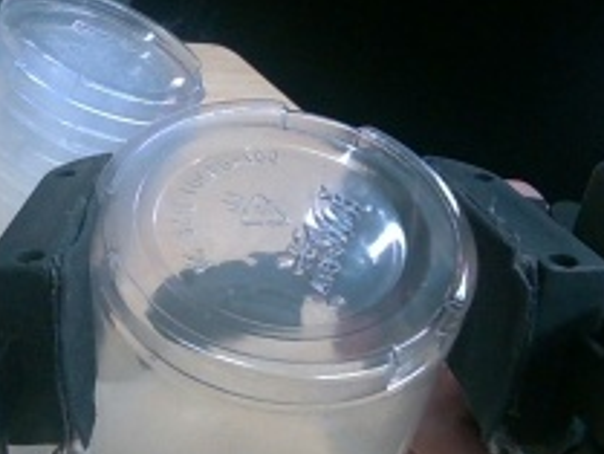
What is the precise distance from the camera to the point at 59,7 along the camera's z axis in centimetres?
13.4

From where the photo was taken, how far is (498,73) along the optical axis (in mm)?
1060

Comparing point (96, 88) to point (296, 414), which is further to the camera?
point (96, 88)

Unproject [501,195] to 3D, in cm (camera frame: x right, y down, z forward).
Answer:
(2.9, -0.5, 9.9)

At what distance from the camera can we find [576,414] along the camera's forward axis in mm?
85

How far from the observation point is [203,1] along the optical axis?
1465 millimetres

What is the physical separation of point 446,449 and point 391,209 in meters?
0.124

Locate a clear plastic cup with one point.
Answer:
(275, 273)

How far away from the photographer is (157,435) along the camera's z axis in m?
0.081

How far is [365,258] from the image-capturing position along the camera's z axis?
8.7 cm

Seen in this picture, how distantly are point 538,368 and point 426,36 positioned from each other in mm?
1118

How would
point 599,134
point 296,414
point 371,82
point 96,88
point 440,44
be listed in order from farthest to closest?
point 371,82
point 440,44
point 599,134
point 96,88
point 296,414

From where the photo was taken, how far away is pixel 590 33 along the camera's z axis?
97.6cm

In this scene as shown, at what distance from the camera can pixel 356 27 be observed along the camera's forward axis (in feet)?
3.989

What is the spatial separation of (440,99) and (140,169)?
1092mm

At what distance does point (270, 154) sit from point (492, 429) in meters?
0.048

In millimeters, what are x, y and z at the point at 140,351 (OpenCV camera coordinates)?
(-20, 15, 76)

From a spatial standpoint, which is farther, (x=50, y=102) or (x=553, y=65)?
(x=553, y=65)
